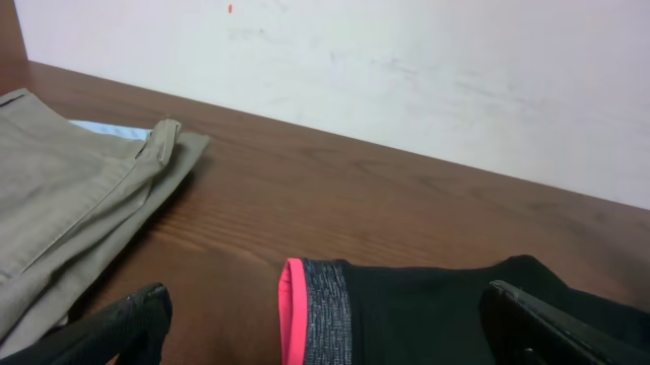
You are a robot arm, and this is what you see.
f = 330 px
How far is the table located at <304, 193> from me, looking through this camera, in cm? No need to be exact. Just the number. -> 43
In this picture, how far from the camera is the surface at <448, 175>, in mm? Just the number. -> 576
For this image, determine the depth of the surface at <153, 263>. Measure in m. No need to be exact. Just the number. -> 0.29
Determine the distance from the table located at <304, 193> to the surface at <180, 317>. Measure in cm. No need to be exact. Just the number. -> 22
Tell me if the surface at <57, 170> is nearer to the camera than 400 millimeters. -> yes
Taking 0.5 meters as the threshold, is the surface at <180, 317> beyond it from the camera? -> no
